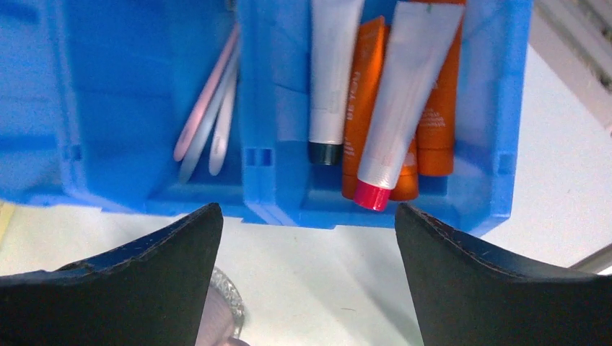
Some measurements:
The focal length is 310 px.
Determine whether the gripper is lined up with the orange tube near 368,59 to a tolerance of 30 mm. Answer: nope
With a tolerance of 50 mm, is the gripper pointed at the pale tube near 426,21? Answer: nope
Tell me how much farther the gripper must advance to line up with the orange tube near 368,59. Use millimetres. Answer in a sentence. Answer: For the fingertips to be even with the orange tube near 368,59, the arm must advance 149 mm.
How far is the blue bin near 107,61 displaced sideways from the gripper fingers (millimetres)? Answer in a sentence. Answer: Lining my fingers up with the blue bin near 107,61 takes a sideways move of 162 mm to the left.
How far ahead of the fingertips, along the approach axis, is the blue bin near 107,61 (millimetres)? Answer in a sentence. Answer: Measured along the approach axis, the fingertips are short of the blue bin near 107,61 by 146 mm.
How far must I push the gripper forward so the fingertips line up with the pale tube near 426,21 (millimetres)? Answer in a sentence. Answer: The approach-axis offset between the TCP and the pale tube near 426,21 is 153 mm.
